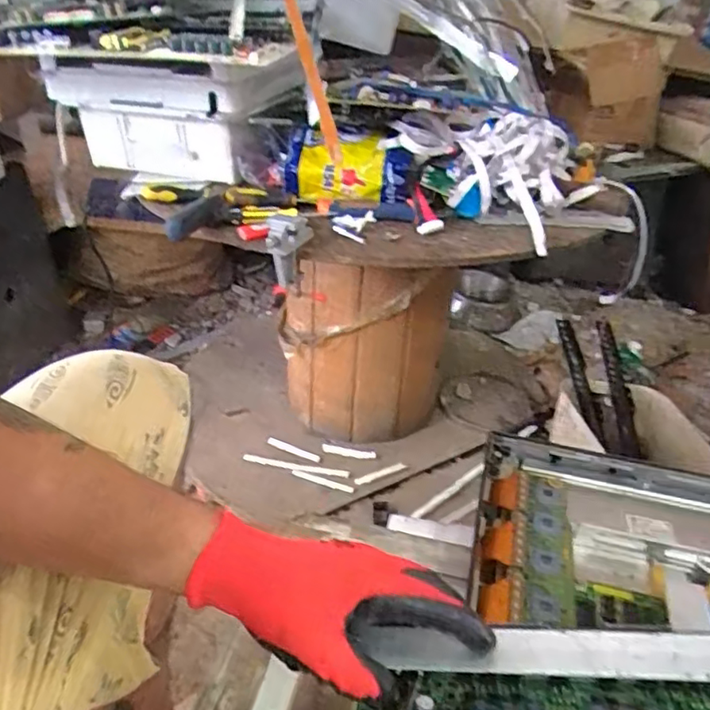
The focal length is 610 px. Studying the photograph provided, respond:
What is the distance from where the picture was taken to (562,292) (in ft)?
5.689

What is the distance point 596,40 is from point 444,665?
156.9 cm

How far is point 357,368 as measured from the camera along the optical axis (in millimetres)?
1010

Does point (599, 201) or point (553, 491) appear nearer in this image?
point (553, 491)

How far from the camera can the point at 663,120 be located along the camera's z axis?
1.551 meters

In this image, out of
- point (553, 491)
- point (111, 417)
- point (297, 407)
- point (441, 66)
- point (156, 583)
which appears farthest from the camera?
point (441, 66)

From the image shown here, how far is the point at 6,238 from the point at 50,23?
23.72 inches

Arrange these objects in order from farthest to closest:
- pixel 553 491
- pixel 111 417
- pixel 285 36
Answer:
pixel 285 36 → pixel 553 491 → pixel 111 417

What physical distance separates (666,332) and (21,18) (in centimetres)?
147.8

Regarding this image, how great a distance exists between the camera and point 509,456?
0.636 m

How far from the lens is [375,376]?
102.7cm

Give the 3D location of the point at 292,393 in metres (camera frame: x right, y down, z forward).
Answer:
(-0.116, 0.072, 1.129)

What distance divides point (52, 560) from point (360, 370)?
2.246ft

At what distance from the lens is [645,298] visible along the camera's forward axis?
1693 millimetres

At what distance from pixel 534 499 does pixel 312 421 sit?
24.22 inches

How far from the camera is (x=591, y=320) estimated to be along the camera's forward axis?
160.3cm

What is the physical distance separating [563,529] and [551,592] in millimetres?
73

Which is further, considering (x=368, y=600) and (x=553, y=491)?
(x=553, y=491)

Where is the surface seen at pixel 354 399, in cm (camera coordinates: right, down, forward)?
(-0.1, 7.7, 105.7)

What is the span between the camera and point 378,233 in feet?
2.337

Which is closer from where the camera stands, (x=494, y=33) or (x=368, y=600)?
(x=368, y=600)

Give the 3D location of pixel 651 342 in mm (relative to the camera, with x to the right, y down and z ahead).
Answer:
(726, -30, 1489)

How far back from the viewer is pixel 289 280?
0.692 metres
